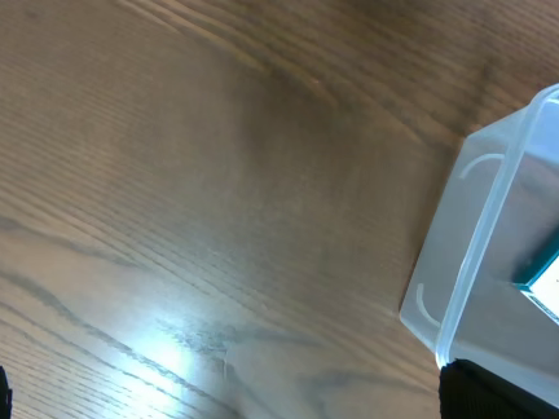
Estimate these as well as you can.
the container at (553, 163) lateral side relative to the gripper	right
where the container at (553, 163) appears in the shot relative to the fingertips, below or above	above
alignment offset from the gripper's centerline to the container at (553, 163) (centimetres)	25.1 right and 2.4 down
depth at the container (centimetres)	33.2
